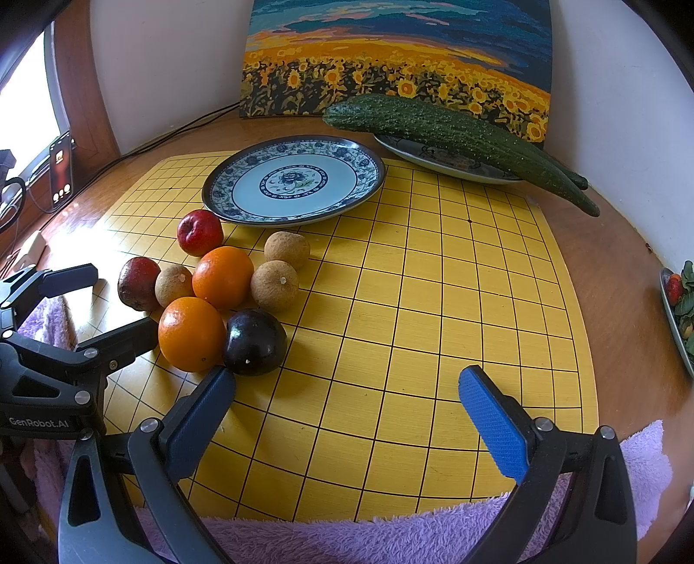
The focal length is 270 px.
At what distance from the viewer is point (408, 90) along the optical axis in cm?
29.0

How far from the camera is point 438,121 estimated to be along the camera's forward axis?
0.617ft

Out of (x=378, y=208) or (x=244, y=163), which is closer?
(x=378, y=208)

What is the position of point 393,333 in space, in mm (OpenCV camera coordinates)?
(22, 21, 127)

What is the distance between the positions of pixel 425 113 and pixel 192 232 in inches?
8.30

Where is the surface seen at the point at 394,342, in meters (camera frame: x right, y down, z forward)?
(0.022, 0.025, 0.124)

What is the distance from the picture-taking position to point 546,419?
0.059m

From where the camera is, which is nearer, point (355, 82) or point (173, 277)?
point (173, 277)

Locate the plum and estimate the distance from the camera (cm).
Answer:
(255, 342), 9.9 cm

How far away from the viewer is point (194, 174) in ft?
0.755

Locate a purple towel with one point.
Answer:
(347, 538)

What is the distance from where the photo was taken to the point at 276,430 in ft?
0.323

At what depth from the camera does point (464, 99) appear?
27.5 centimetres

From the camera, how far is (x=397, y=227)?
17.5 centimetres

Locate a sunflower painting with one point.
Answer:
(391, 57)

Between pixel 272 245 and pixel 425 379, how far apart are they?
0.101 m

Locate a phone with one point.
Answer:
[61,174]

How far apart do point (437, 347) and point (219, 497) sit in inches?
4.86

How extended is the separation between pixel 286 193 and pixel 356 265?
0.089 m

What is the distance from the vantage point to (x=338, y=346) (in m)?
0.123
